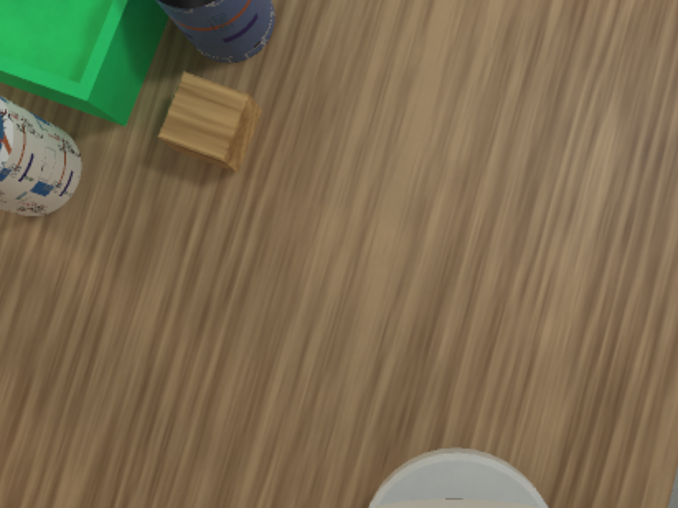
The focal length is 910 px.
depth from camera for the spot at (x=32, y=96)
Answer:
The depth of the spot at (x=32, y=96) is 67.9cm.
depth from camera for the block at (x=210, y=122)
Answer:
The depth of the block at (x=210, y=122) is 61.2cm.
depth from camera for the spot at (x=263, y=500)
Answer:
The depth of the spot at (x=263, y=500) is 63.5cm.
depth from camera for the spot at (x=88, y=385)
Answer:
The depth of the spot at (x=88, y=385) is 65.5cm.
